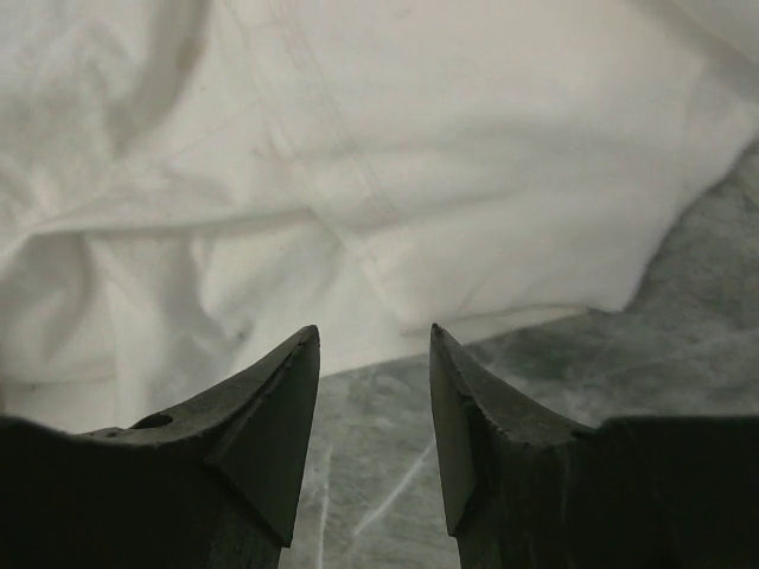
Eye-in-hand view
The white cloth @ (233, 172) is located 0.087 m from the end effector's fingertips.
